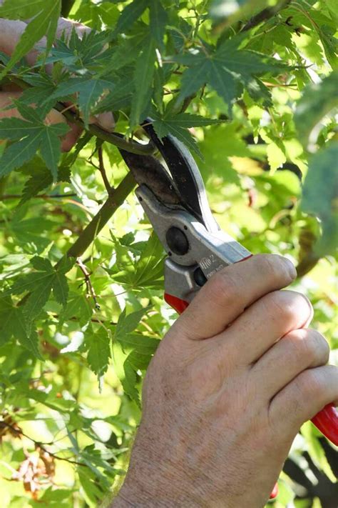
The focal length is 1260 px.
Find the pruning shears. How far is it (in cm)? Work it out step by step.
Location: (192, 233)
Endpoints: (143, 124), (337, 444)
Span in the image = √((337 − 143)² + (444 − 124)²) = 374 px
Actual span ≈ 21.1 cm
Depth = focal length × actual span ÷ span in the image = 1260 × 21.1 ÷ 374 = 71.1 cm
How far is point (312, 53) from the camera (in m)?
0.762
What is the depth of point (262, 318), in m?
0.649
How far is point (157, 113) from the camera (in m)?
0.650
